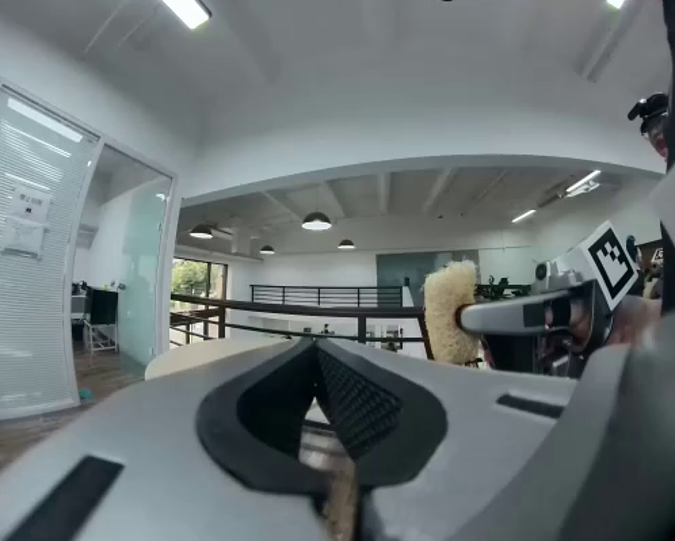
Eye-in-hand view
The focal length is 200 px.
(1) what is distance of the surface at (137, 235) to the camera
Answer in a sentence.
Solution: The depth is 5.7 feet.
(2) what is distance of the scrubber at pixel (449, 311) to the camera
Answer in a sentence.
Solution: The depth is 0.6 feet.
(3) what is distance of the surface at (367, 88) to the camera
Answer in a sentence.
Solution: The depth is 5.0 feet.
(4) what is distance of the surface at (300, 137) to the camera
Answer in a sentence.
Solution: The depth is 5.4 feet.
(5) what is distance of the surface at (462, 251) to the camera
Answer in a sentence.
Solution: The depth is 21.3 feet.
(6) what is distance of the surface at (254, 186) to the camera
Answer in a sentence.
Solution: The depth is 5.9 feet.
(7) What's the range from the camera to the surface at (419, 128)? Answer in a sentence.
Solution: Its depth is about 4.6 feet.
